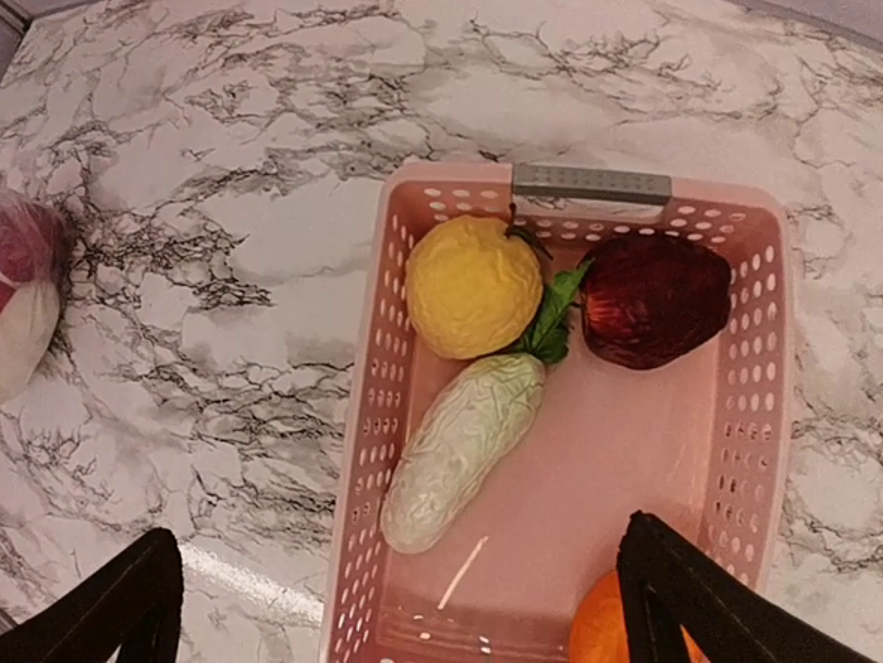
Sweeping sideways from the photo's centre, which direction gets you to the perforated pink basket at (x=681, y=442) before you hit the edge, right or left?

Right.

Taking the orange at (x=599, y=636) as zero, is the gripper's sideways error toward the camera's right or left?

Left.

